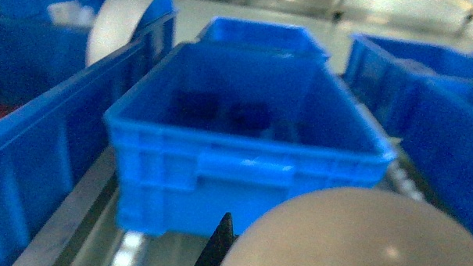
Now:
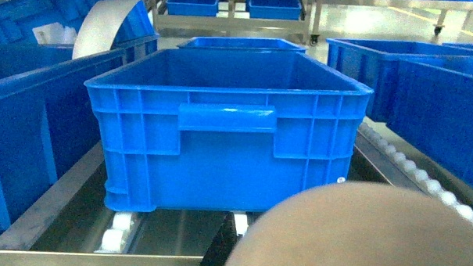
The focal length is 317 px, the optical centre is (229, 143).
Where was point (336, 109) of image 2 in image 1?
[354, 170]
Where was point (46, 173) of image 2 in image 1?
[61, 182]
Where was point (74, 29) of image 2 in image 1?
[92, 9]
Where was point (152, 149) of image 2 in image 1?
[168, 183]
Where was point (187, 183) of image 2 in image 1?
[198, 214]
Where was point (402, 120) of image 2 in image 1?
[416, 142]
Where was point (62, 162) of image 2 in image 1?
[77, 166]
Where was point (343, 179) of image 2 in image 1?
hidden
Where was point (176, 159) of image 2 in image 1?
[190, 194]
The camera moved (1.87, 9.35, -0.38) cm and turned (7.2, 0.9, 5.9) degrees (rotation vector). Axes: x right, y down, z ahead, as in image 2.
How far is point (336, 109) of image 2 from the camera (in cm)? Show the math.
Same point in image 1: (354, 170)
Lens distortion: small
With the camera's turn undone = (354, 170) rotated by (-7.2, -0.9, -5.9) degrees = (354, 197)
Disparity in y = 197 - 109 = 88 px
Pixels from centre = 197 - 143 = 54 px
Depth = (focal length * move down - pixels from centre * move ahead) / disparity = (317 * 9.35 - 54 * (-0.38)) / 88 = (2963.95 - (-20.52)) / 88 = 2984.47 / 88 = 33.9 cm
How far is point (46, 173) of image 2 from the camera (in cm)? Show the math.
Same point in image 1: (61, 182)
Lens distortion: small
With the camera's turn undone = (61, 182) rotated by (-7.2, -0.9, -5.9) degrees = (57, 242)
Disparity in y = 242 - 173 = 69 px
Pixels from centre = 242 - 143 = 99 px
Depth = (focal length * move down - pixels from centre * move ahead) / disparity = (317 * 9.35 - 99 * (-0.38)) / 69 = (2963.95 - (-37.62)) / 69 = 3001.57 / 69 = 43.5 cm
